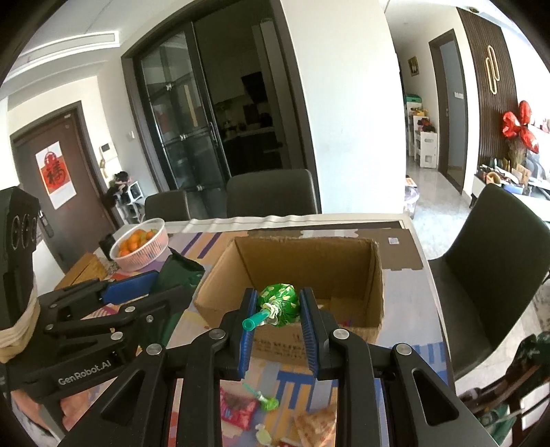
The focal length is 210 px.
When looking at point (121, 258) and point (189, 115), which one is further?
point (189, 115)

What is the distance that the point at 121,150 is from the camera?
1.69 meters

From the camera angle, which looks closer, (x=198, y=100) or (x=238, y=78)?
(x=198, y=100)

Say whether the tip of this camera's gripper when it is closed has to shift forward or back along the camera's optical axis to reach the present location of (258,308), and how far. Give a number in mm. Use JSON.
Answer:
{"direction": "back", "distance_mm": 21}

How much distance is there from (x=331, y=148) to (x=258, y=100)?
8.348 ft

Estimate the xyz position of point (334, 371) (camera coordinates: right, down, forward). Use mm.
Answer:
(20, 48, 63)

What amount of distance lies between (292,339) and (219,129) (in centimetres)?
167.9

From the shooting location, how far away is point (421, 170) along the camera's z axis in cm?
262.0

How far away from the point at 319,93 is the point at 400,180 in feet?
2.46

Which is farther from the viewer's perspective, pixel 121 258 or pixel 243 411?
pixel 121 258

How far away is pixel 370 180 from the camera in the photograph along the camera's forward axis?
126.1 cm

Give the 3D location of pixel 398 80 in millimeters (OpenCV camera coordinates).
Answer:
(692, -899, 822)

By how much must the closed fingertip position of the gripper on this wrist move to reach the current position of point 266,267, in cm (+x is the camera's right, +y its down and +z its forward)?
(-2.2, 1.9, 24.8)

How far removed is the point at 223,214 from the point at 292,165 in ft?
2.73

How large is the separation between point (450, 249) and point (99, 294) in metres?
0.92

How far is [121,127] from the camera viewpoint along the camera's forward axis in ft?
4.97

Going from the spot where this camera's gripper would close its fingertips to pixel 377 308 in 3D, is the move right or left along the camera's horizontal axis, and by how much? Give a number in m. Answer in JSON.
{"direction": "right", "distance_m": 0.115}

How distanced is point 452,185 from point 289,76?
2560 mm

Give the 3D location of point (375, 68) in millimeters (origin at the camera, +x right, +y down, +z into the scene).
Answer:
(557, -955, 825)

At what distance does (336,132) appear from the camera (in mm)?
1146

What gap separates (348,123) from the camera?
1.09 meters

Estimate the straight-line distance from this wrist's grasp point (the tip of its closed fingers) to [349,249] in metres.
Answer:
0.20

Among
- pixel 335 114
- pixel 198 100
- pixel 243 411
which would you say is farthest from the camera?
pixel 198 100

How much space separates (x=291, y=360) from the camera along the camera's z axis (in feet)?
0.91

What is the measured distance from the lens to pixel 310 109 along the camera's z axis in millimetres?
1099

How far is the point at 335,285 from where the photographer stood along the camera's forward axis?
353 mm

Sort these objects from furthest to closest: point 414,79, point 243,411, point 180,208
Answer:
1. point 414,79
2. point 180,208
3. point 243,411
